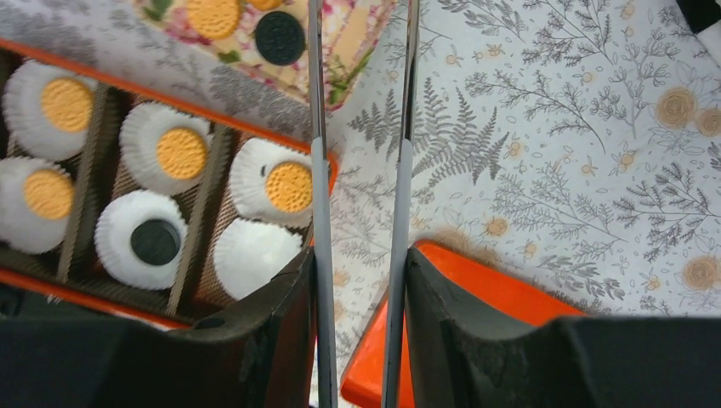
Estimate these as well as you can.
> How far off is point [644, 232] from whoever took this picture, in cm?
38.5 cm
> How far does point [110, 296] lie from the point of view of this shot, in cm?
34.7 cm
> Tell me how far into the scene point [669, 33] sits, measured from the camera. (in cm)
34.8 cm
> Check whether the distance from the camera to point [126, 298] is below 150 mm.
No
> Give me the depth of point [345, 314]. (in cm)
39.8 cm
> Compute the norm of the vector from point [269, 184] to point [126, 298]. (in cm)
17.8 cm
